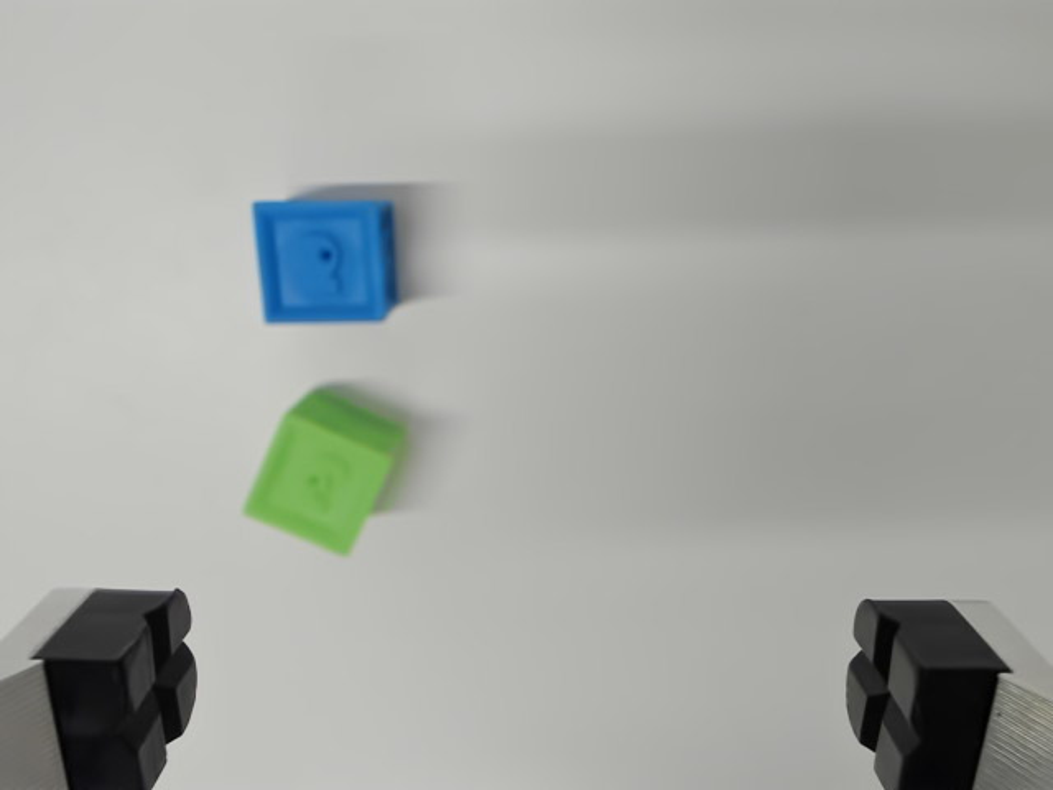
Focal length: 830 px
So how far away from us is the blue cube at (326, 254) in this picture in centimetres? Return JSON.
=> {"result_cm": 37.4}
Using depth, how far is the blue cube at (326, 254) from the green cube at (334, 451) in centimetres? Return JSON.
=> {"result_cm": 9.2}
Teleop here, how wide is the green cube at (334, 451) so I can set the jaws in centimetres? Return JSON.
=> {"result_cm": 5.4}
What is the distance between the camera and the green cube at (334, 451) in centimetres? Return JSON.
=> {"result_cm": 39.2}
